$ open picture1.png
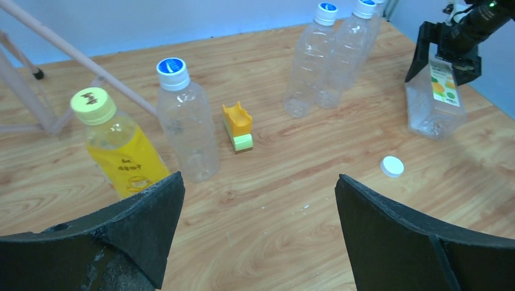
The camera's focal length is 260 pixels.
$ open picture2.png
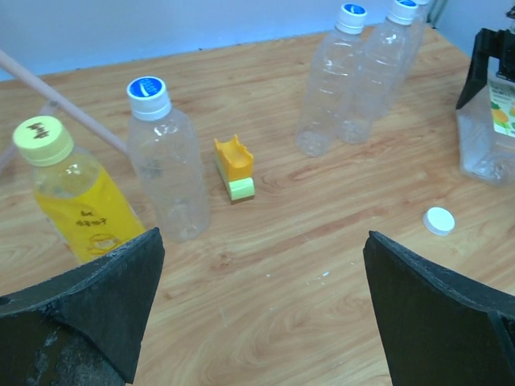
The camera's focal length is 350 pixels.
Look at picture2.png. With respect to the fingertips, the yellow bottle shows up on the left side of the frame.
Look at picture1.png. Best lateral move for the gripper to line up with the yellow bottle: left.
